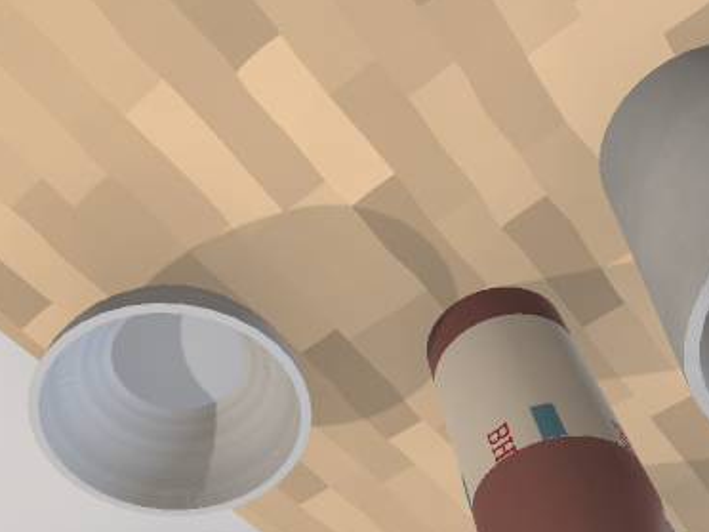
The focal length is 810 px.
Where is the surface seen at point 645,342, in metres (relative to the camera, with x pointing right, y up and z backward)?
(0.093, -0.025, -0.275)

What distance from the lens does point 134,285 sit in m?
0.243

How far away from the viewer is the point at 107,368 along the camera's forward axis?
0.251 m

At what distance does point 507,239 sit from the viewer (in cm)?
24.9

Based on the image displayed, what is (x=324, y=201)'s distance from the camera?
0.773 feet

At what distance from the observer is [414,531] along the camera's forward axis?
31.3 cm

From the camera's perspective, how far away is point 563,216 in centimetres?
24.7

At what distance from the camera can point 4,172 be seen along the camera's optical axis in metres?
0.220

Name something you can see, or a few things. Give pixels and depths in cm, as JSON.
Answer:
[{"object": "bottle", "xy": [557, 489], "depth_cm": 18.9}, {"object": "bowl", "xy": [170, 403], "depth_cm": 26.3}]

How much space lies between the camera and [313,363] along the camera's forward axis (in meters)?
0.265
